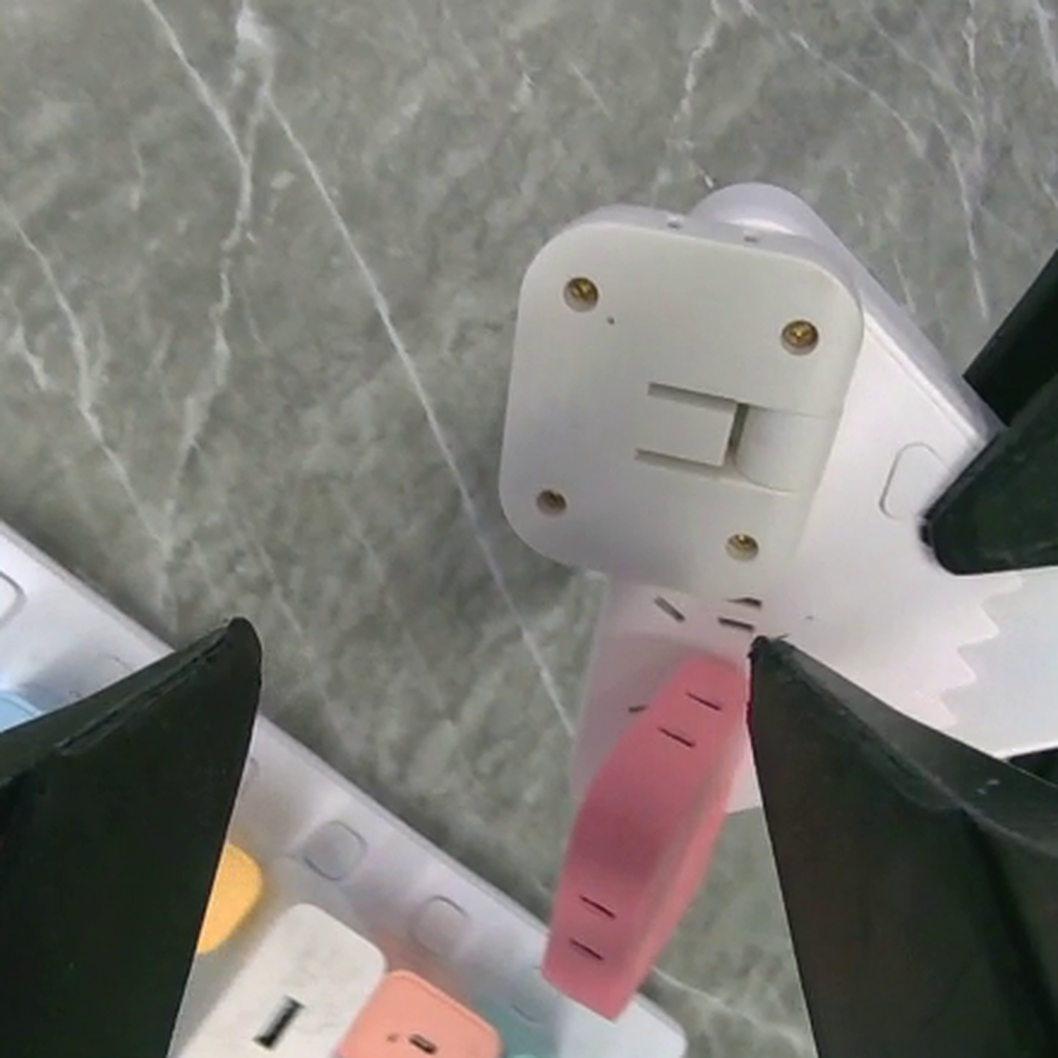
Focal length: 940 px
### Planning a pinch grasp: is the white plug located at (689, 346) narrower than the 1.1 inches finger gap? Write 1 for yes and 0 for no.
0

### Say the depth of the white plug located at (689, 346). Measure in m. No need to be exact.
0.15

